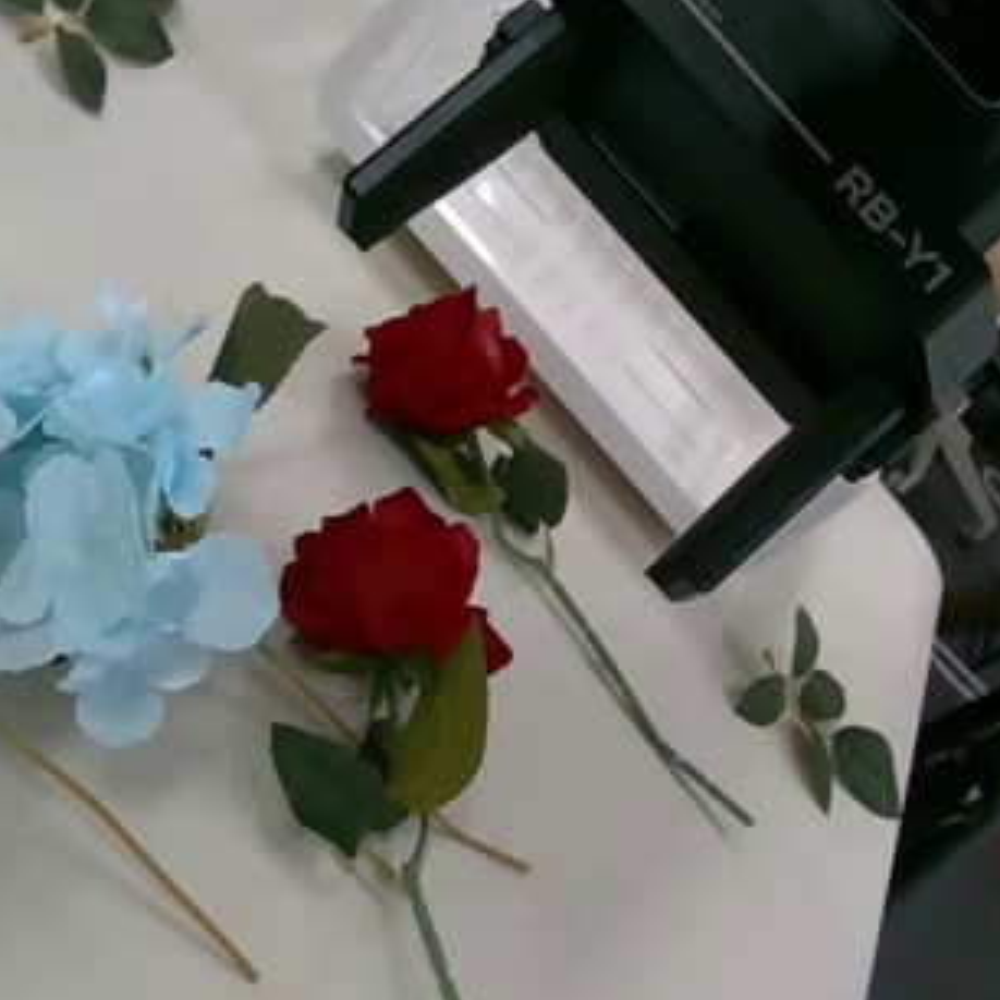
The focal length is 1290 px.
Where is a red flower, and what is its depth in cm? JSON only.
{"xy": [397, 573], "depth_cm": 48.8}
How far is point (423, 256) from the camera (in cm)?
73.9
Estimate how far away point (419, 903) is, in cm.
47.4
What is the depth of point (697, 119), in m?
0.27
